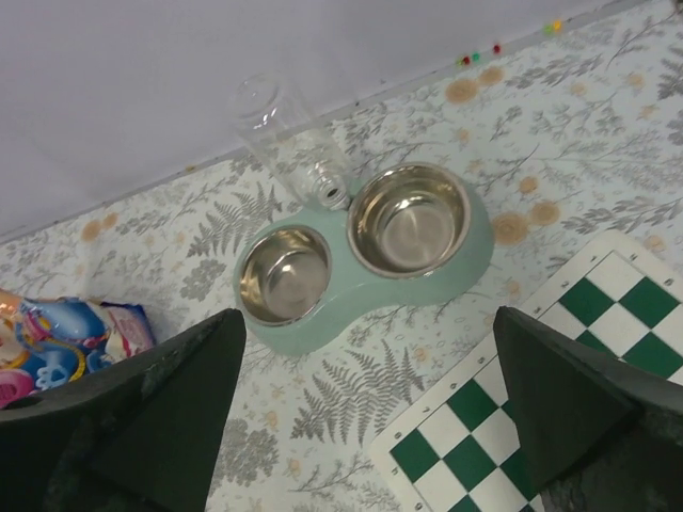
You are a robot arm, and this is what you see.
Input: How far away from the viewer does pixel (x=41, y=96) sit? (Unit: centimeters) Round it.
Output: 59 cm or so.
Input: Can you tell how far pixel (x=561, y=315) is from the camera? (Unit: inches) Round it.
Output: It's roughly 17 in from the lens.
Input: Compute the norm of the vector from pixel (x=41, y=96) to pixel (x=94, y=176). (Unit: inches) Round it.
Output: Best guess: 7 in.
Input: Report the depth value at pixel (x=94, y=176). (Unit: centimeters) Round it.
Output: Approximately 74 cm.
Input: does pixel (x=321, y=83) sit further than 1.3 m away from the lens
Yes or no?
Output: no
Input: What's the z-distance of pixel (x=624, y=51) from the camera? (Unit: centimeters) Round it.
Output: Its depth is about 51 cm.
